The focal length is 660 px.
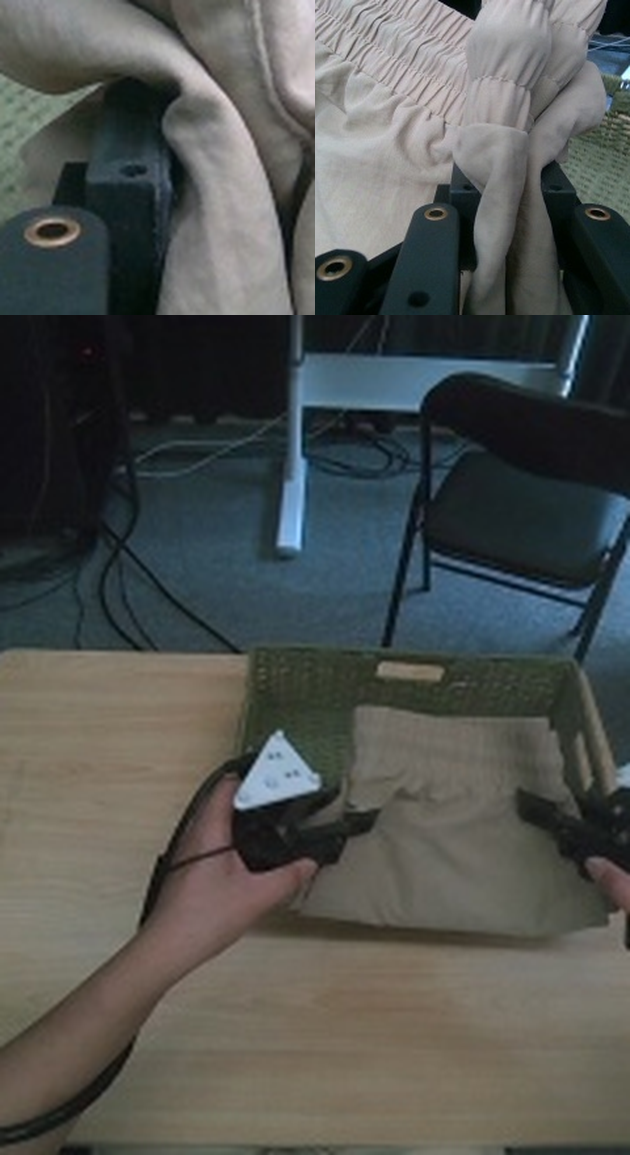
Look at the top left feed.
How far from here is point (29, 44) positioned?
9.4cm

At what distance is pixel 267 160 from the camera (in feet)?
0.28

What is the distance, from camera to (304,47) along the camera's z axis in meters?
0.08

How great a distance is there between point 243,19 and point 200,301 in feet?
0.11

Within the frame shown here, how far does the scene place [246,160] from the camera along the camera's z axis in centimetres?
8.2

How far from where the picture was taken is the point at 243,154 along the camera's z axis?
82 millimetres

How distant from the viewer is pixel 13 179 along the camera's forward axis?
14.30 inches

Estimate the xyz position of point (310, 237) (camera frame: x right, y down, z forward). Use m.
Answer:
(0.019, 0.010, 0.083)

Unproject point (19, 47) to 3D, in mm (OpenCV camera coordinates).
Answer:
(-20, -16, 95)

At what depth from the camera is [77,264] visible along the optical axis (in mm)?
69

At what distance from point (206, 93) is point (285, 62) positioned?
0.01 metres

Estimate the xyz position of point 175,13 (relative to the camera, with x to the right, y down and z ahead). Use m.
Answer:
(0.002, -0.019, 0.085)

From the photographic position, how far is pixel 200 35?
0.08m

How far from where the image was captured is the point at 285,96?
0.274 ft
